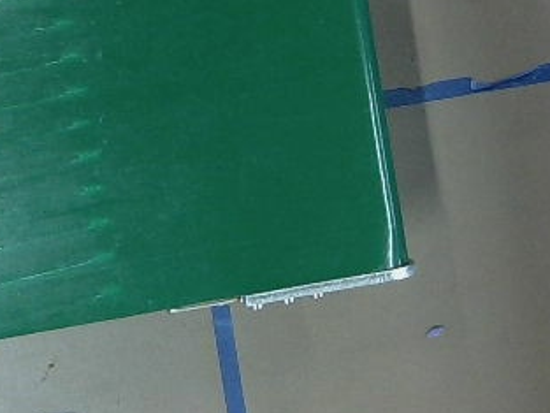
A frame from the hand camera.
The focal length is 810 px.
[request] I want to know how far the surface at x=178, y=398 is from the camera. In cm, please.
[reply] 44.8 cm
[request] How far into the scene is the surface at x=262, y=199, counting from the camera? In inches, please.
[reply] 14.5 in
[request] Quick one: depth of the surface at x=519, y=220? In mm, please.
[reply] 454 mm
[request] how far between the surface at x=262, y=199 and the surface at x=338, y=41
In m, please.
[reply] 0.080 m
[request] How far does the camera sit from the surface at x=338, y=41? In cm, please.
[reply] 36.4 cm
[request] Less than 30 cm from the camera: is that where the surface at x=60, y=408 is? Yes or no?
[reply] no
